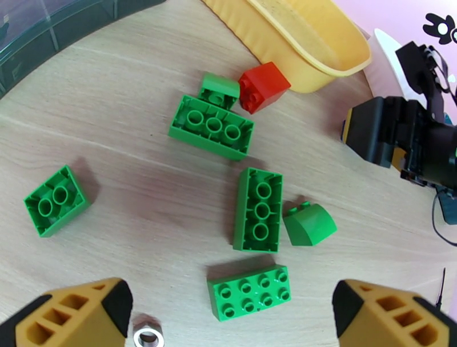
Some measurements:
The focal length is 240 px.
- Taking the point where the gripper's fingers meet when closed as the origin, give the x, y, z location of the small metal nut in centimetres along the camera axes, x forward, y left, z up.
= (5.8, 6.7, -7.4)
